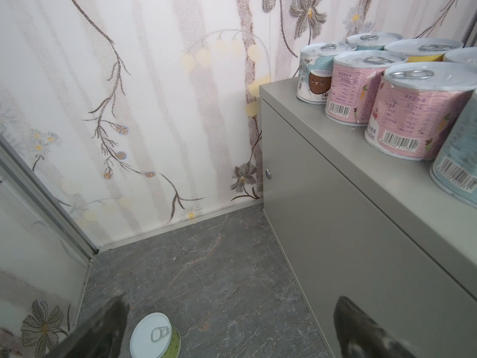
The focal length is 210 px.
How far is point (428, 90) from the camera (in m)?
0.166
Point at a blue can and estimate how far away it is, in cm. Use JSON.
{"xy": [476, 166], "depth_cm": 14.4}
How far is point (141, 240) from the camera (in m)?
0.636
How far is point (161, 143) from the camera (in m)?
0.530
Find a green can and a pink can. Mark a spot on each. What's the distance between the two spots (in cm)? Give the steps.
Green can: at (155, 344), depth ≈ 36.8 cm
Pink can: at (424, 91), depth ≈ 16.7 cm
Difference in the image plane ≈ 44.2 cm
Depth difference = 36.8 − 16.7 = 20.1 cm
Distance = √(difference in the image plane² + depth difference²) = √(44.2² + 20.1²) = 48.6 cm
